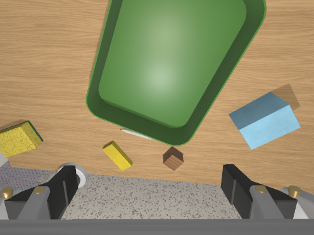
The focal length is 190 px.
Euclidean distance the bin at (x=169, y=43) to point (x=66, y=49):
227 mm
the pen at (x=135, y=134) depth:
486 mm
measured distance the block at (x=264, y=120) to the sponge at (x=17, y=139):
586 mm
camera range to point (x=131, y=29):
380 mm
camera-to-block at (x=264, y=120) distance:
382 mm
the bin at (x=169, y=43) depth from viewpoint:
390 mm
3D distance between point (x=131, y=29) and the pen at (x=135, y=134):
246 mm
